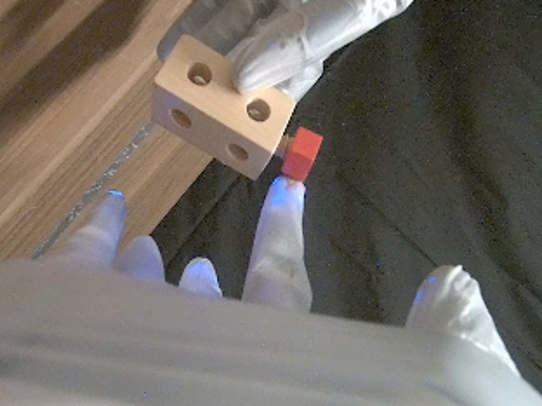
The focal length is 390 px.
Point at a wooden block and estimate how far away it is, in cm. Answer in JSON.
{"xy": [223, 106], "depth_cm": 17.3}
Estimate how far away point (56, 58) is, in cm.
24.3
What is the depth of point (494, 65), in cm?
72.7
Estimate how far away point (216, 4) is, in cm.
21.5
